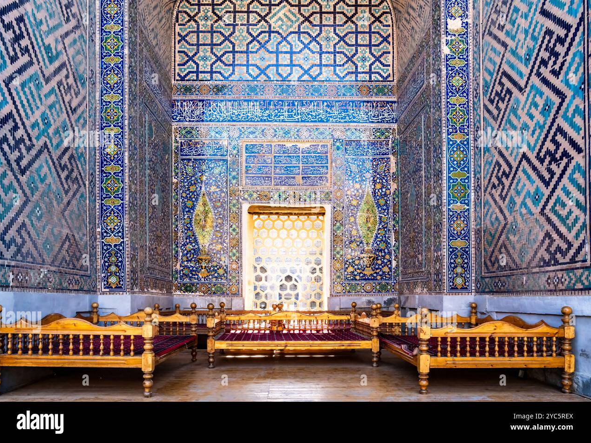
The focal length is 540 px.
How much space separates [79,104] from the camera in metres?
5.82

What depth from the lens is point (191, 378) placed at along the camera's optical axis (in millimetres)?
4878

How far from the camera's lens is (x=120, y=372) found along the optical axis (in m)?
5.20

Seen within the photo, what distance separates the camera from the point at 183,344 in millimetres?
5147

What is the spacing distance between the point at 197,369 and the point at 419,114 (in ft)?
14.4

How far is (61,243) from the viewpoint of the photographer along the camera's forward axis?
5259mm

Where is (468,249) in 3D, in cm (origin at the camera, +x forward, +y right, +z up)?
(617, 198, -31)

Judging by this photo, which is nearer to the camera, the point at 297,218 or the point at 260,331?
the point at 260,331

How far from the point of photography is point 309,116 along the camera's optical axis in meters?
8.64

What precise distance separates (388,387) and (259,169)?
4842mm

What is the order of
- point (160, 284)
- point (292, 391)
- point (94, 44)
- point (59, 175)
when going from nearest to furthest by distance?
point (292, 391) → point (59, 175) → point (94, 44) → point (160, 284)

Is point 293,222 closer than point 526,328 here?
No

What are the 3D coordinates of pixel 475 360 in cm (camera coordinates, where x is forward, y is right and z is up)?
(415, 138, -107)

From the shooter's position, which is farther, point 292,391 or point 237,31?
point 237,31

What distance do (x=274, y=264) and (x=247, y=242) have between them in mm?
646

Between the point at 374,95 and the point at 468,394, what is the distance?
18.6 feet

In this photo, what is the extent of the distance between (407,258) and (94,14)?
5.26 metres

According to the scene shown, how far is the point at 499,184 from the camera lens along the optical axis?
18.0 feet

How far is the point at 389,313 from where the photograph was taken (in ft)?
25.6

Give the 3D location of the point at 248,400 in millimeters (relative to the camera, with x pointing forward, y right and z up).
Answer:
(3867, -338, -1277)

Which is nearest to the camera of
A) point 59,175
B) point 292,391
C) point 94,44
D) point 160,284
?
point 292,391

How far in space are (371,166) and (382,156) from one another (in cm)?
23

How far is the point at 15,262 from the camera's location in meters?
4.34
